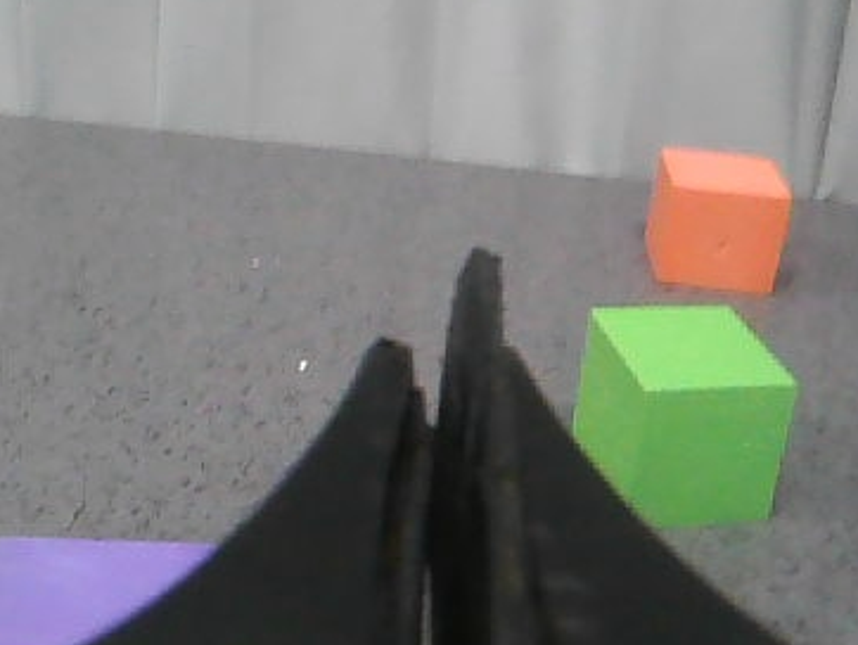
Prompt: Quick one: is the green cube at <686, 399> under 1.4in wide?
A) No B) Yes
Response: A

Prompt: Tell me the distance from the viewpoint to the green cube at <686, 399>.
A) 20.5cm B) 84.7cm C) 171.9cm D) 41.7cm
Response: D

